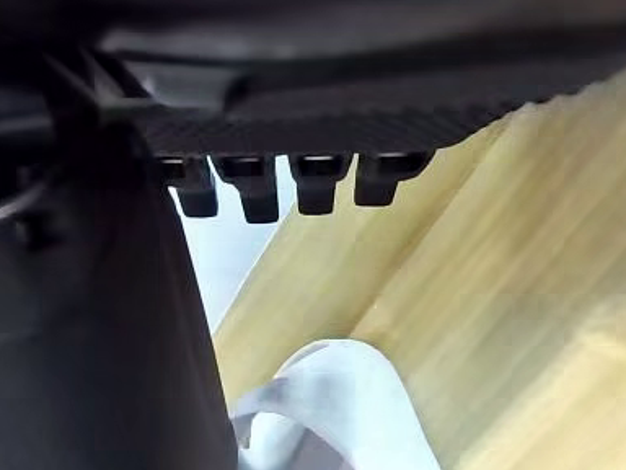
From where the picture was taken, pixel (617, 271) is about 155 millimeters away.
Pixel (613, 379) sits 136 millimeters from the camera.
The real-world distance between pixel (617, 271) and pixel (607, 196) is approximately 31 millimeters.
Relative to the camera, pixel (372, 346) is deeper than pixel (320, 93) by 167 millimeters.
Pixel (607, 196) appears at a camera distance of 174 millimeters.
Pixel (238, 121) and pixel (320, 93) are 12 millimeters apart.
The z-distance from the camera to pixel (362, 142) is 76 millimeters.
